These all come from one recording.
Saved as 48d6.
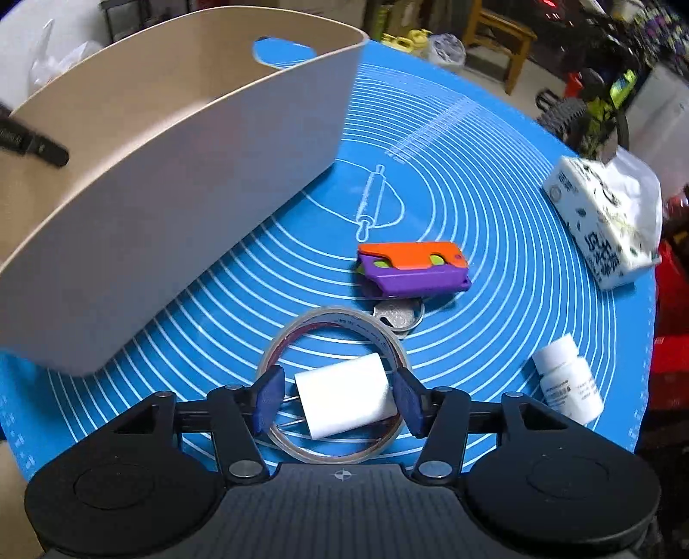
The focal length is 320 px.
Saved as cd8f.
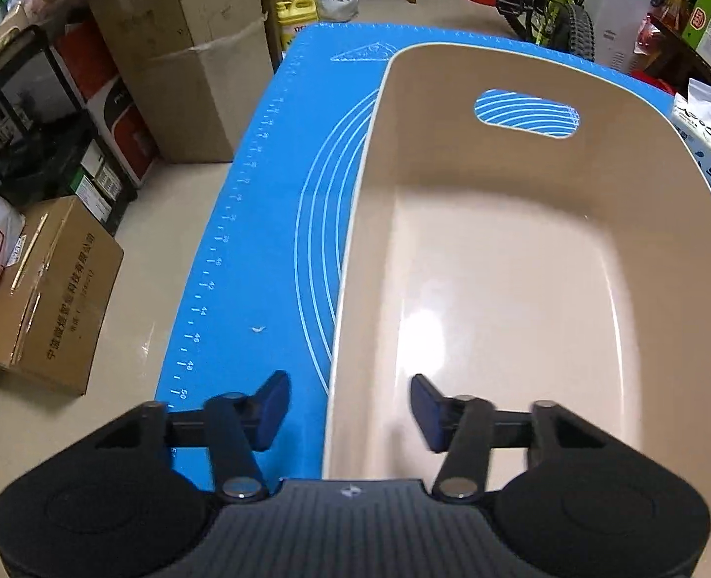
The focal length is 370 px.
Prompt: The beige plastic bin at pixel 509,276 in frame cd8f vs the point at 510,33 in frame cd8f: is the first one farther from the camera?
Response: no

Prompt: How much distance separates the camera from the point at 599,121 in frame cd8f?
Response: About 20.5 cm from the camera.

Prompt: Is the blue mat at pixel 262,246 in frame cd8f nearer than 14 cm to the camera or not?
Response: no

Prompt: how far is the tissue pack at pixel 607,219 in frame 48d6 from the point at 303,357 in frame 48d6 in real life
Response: I get 29.2 cm.

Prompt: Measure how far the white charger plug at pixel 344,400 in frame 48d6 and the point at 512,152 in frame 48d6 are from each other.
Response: About 34.2 cm, straight-line.

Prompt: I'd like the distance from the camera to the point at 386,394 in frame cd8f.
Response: The camera is 21.1 cm from the point at 386,394 in frame cd8f.

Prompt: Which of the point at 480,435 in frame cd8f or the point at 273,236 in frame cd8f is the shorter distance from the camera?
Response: That would be the point at 480,435 in frame cd8f.

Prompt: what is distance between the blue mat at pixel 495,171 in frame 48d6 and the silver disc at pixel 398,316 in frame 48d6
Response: Looks like 21.3 cm.

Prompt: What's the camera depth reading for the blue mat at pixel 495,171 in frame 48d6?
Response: Its depth is about 29.1 cm.

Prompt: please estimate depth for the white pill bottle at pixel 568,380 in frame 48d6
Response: About 16.5 cm.

